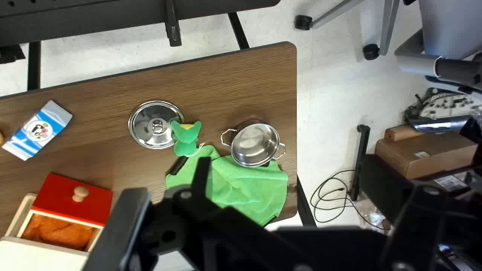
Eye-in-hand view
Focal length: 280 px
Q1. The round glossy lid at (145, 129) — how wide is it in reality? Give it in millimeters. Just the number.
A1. 75

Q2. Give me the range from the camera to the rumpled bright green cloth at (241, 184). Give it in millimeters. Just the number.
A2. 588

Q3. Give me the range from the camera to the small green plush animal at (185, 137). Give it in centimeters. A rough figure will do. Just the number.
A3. 49

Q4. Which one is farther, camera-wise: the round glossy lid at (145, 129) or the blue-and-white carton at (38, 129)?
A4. round glossy lid

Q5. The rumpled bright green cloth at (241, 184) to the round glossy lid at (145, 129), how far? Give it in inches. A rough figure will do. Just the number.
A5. 9

